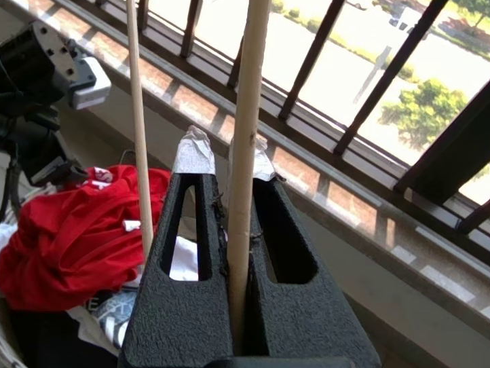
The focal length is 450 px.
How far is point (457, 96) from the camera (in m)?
0.708
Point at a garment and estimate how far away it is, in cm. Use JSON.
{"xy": [73, 255], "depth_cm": 55.1}
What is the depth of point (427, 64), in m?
0.703
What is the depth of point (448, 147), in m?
0.725
